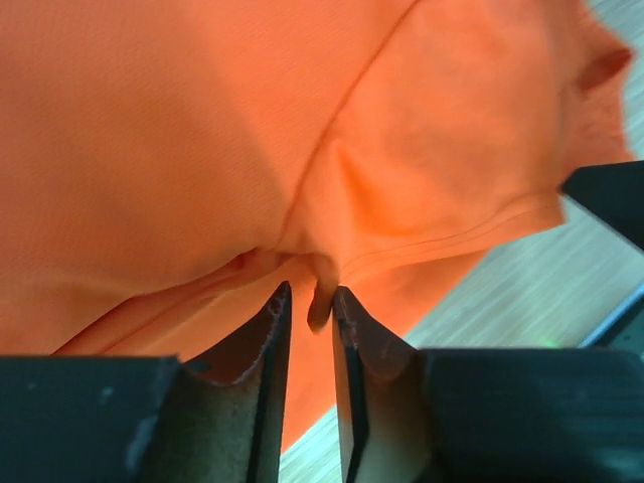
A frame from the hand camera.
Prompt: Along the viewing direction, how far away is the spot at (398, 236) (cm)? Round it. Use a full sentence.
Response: Seen from the camera, the spot at (398, 236) lies at a depth of 17 cm.

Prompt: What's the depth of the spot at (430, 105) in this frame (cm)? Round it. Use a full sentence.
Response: Relative to the camera, the spot at (430, 105) sits at a depth of 16 cm.

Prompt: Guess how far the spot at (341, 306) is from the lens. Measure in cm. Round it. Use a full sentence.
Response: The camera sees the spot at (341, 306) at a depth of 12 cm.

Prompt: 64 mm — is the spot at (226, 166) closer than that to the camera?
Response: Nope.

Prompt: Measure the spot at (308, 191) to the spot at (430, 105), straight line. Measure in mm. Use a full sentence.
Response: A straight line from the spot at (308, 191) to the spot at (430, 105) would be 61 mm long.

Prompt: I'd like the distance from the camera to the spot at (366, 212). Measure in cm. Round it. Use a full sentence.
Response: Looking through the camera, the spot at (366, 212) is about 16 cm away.

